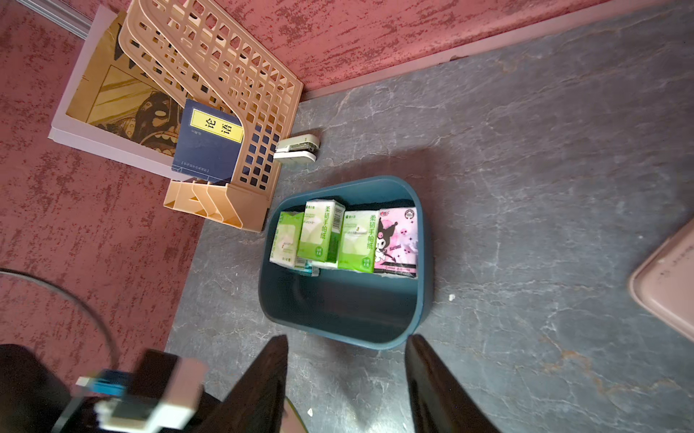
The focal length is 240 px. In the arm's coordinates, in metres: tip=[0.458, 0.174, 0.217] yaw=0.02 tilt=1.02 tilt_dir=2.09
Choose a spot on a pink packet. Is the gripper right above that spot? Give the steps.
Pink packet: pixel (396, 238)
Spot straight below the gripper: (466, 330)
Gap right in the picture ≈ -0.049 m
Gap up in the picture ≈ 0.088 m
Picture right, in the arm's axes = (cos(yaw), sin(yaw)) = (cos(0.02), sin(0.02)) = (1.000, 0.020)
Picture up, in the arm's axes = (-sin(yaw), cos(yaw)) = (-0.020, 1.000)
Move = gap right × picture right + gap up × picture up = -0.049 × (1.000, 0.020) + 0.088 × (-0.020, 1.000) = (-0.051, 0.087) m
New position = tip + move = (0.458, 0.174) + (-0.051, 0.087) = (0.407, 0.261) m
Distance to move = √((-0.051)² + 0.087²) = 0.101 m
Lined up (within 0.02 m)? 0.101 ≥ 0.02, so no
